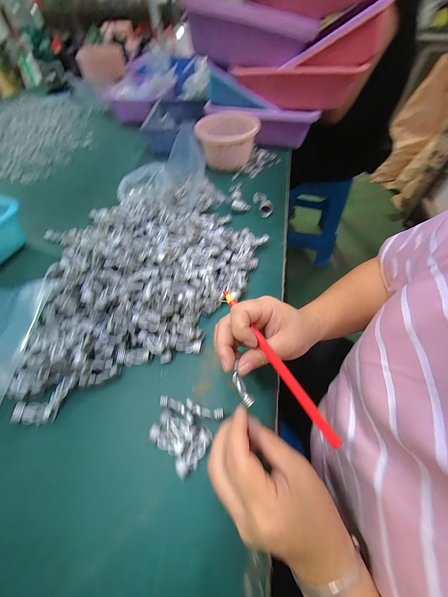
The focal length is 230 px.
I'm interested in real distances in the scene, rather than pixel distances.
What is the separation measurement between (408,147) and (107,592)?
7.138 feet

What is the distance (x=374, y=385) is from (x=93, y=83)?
127.3 cm

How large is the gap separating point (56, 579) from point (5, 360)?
0.236 m

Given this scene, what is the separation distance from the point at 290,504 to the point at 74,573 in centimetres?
20.1

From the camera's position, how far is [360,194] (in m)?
1.524

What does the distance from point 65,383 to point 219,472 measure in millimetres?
217

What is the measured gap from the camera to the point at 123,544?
206mm

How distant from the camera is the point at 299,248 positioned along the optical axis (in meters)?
1.307

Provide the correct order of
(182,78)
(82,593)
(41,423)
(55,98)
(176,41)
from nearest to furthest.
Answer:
(82,593) → (41,423) → (182,78) → (55,98) → (176,41)

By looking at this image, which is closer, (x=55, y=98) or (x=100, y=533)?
(x=100, y=533)

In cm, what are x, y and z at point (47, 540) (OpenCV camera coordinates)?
(-16.0, 22.0, 20.6)

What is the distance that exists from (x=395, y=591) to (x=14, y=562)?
300 millimetres

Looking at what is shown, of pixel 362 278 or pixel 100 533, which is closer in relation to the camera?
pixel 100 533

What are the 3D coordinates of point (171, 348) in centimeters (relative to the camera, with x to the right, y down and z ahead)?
(-6.9, 6.6, 29.7)

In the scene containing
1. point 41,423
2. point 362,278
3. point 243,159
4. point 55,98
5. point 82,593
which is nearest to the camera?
point 82,593

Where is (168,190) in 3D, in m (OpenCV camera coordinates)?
(-0.124, -0.242, 0.509)

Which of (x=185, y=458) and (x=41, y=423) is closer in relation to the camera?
(x=185, y=458)

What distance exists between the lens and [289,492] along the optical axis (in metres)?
0.165

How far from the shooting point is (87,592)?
0.189m

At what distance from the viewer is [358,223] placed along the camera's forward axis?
5.187 ft

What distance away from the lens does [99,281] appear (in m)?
0.317

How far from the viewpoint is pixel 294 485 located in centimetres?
17.1

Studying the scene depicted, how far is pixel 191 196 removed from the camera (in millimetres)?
465
